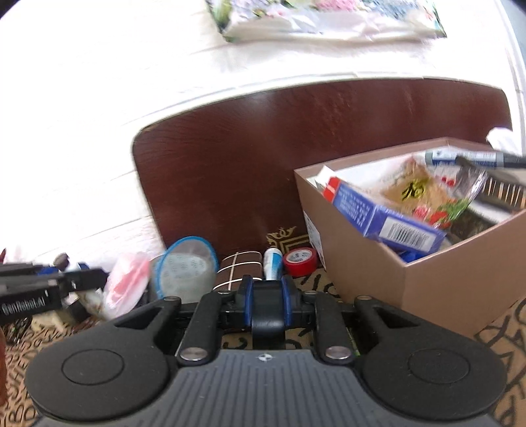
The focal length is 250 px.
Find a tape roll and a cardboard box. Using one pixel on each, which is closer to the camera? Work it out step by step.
Tape roll: pixel (300, 261), depth ≈ 31.1 cm
Cardboard box: pixel (464, 285), depth ≈ 10.9 cm
Comparison: 10.9 < 31.1
Closer: cardboard box
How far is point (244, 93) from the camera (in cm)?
31.9
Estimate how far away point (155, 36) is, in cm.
26.3
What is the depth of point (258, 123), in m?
0.317
